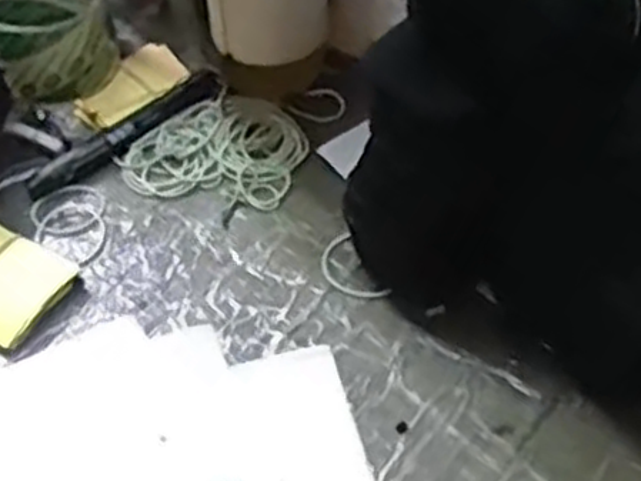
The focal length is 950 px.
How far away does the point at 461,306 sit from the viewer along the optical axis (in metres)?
0.54

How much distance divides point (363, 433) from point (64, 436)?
0.15 meters

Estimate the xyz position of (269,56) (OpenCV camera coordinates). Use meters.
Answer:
(-0.034, -0.122, 0.625)

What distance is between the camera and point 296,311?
548mm

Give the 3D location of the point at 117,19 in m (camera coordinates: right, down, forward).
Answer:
(-0.150, -0.164, 0.700)

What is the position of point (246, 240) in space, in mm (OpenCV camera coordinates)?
(-45, 0, 581)

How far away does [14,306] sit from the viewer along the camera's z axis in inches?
21.31

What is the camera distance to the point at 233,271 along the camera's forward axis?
566 millimetres

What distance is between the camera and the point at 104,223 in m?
0.59

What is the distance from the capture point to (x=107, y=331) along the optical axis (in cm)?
53.5

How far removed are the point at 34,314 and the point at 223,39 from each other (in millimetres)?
214

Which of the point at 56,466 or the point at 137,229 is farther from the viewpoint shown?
the point at 137,229

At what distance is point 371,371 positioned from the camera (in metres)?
0.52

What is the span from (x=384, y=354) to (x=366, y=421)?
1.70 inches

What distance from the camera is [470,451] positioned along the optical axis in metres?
0.49

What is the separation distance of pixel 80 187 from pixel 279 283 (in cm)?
14.6

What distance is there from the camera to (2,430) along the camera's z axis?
1.645 feet

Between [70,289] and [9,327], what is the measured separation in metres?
0.04

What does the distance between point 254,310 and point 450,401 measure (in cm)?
12.3

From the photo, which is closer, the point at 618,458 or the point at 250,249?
the point at 618,458

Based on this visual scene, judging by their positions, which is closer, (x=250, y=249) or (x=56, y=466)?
(x=56, y=466)
